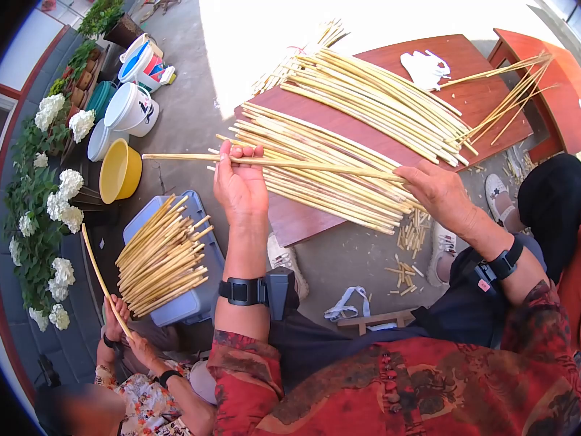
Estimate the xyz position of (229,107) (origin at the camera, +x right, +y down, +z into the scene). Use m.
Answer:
(-0.270, -0.471, 0.858)

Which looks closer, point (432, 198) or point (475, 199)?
point (432, 198)

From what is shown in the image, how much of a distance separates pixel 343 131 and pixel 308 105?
0.415 ft

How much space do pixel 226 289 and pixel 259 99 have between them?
1.807 ft

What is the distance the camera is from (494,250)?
212 millimetres

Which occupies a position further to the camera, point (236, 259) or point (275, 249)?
point (275, 249)

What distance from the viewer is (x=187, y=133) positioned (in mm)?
943

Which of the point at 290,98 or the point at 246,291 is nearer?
the point at 246,291

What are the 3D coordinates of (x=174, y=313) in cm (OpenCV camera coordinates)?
(-41.4, 33.4, 66.2)

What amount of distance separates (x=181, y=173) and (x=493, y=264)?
3.532 ft

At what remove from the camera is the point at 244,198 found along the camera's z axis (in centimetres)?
28.5

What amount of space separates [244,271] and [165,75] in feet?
4.183

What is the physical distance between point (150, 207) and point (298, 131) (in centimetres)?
58.6

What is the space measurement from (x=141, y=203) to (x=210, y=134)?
1.839ft

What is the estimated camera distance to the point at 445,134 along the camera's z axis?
0.433 metres

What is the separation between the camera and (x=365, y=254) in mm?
685

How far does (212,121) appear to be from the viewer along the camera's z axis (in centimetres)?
89.0

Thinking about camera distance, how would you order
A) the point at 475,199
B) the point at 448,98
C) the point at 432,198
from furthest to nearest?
the point at 475,199 → the point at 448,98 → the point at 432,198

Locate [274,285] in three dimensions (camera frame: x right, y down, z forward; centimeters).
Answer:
(-2.2, 8.6, 27.7)

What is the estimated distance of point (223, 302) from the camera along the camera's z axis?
11.15 inches

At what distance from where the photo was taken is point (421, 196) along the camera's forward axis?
0.918 feet

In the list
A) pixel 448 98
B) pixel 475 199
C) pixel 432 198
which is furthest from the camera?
pixel 475 199

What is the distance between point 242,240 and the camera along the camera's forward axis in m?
0.286
